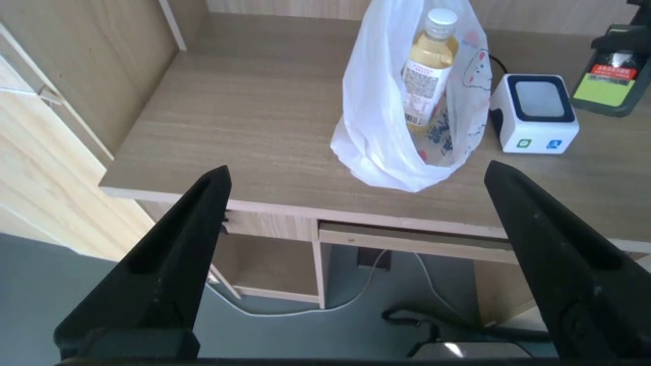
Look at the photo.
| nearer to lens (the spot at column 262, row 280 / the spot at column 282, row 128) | spot at column 282, row 128 |
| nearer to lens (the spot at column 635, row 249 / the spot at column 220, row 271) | spot at column 635, row 249 |
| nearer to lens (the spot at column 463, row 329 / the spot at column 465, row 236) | spot at column 465, row 236 |
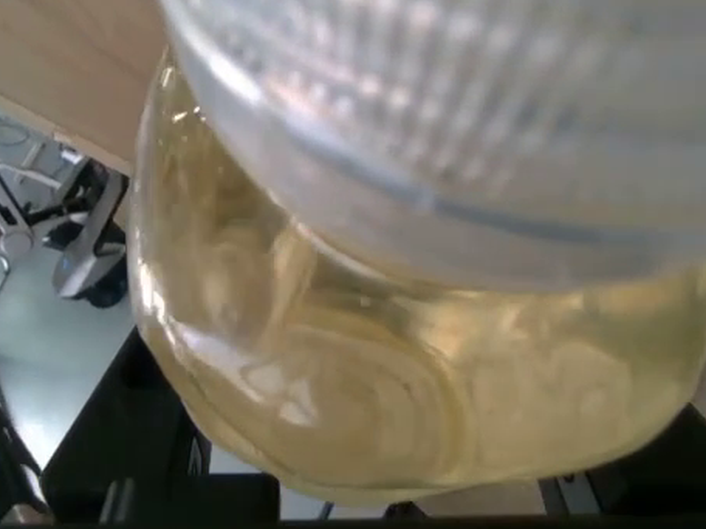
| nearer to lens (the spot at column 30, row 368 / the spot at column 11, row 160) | spot at column 30, row 368 |
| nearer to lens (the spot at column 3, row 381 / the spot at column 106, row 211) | spot at column 106, row 211 |
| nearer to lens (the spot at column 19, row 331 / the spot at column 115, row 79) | spot at column 115, row 79 |
